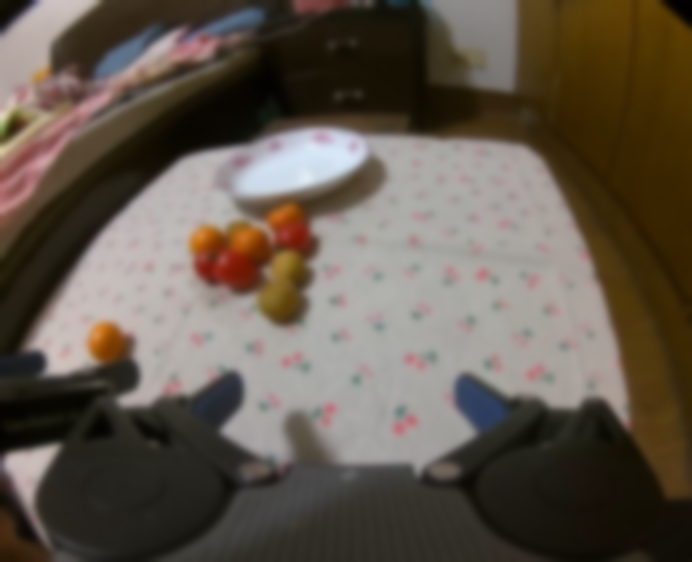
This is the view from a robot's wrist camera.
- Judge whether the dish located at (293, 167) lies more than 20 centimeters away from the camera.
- Yes
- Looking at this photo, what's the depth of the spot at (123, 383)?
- 10.3 centimeters
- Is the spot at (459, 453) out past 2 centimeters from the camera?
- Yes
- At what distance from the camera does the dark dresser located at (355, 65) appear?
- 87.8 centimeters
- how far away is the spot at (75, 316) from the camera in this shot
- 25.4 centimeters
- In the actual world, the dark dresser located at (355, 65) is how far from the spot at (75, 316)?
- 107.2 centimeters
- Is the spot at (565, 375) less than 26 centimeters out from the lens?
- Yes
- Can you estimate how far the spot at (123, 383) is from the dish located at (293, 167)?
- 34.1 centimeters
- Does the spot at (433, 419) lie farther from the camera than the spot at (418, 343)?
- No
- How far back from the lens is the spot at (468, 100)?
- 121.5 centimeters
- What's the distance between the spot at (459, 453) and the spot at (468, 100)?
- 159.2 centimeters
